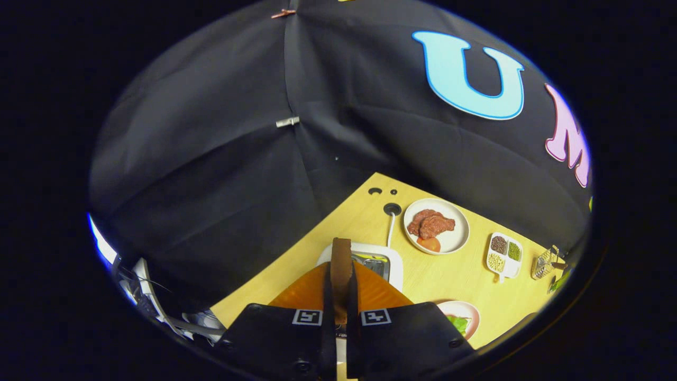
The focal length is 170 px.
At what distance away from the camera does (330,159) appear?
0.80 meters

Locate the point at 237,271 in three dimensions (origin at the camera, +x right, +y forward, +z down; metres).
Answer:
(-0.513, 0.654, 0.410)

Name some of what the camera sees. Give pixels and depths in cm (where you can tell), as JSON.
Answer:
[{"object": "white cable", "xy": [390, 230]}, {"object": "yellow table", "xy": [449, 275], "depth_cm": 31.9}]

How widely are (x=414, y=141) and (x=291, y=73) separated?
0.56 metres

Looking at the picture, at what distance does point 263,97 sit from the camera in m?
0.49

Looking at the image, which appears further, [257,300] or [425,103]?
[425,103]

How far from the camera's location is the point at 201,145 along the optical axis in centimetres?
39.8

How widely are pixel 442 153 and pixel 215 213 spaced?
0.84 m

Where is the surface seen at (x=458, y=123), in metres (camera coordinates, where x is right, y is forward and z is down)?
(0.315, 0.351, -0.232)

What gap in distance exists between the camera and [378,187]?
0.59 metres

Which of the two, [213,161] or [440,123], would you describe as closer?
[440,123]

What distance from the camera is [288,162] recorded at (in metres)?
0.73

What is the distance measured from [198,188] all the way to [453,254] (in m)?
0.83

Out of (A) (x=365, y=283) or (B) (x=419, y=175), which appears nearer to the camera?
(A) (x=365, y=283)

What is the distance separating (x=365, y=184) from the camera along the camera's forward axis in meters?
0.61

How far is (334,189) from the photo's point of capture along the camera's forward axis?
86.0 centimetres

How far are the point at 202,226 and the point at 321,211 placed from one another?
615mm

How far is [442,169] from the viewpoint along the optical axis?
0.49 m
